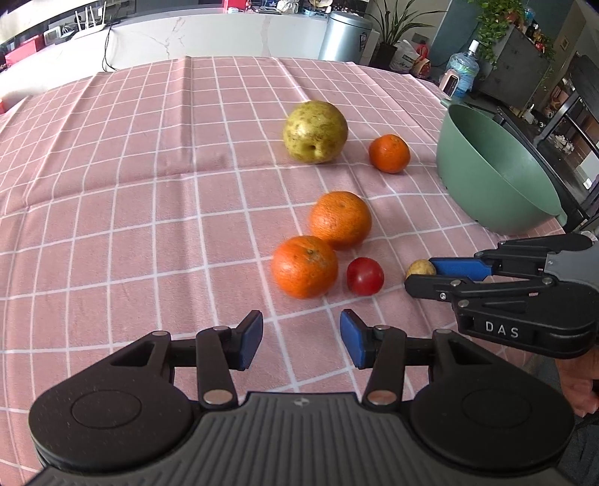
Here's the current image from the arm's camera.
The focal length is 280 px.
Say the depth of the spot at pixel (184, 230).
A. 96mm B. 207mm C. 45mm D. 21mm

B.

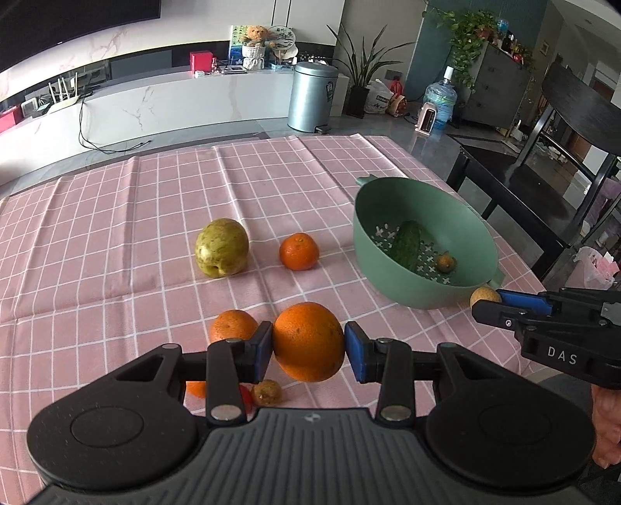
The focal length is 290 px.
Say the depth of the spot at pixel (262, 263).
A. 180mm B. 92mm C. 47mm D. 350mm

D.

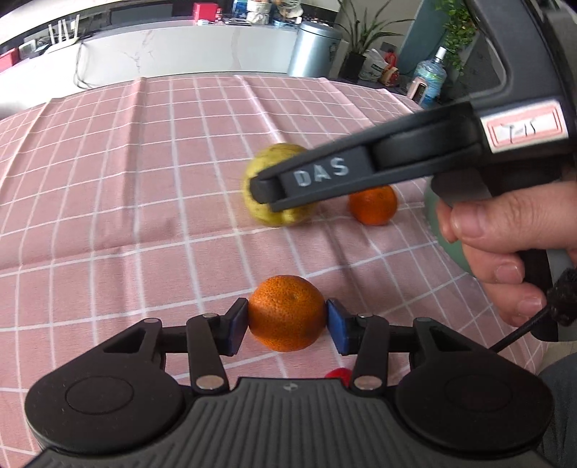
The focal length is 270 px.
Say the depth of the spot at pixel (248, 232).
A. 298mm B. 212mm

B.

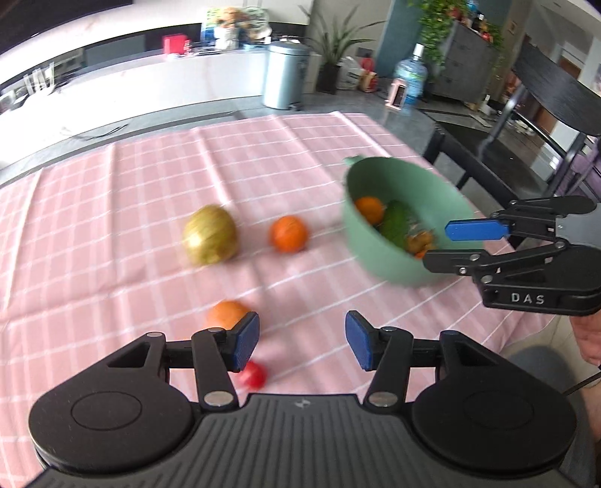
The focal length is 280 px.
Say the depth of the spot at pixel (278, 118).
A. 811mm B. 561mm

B.

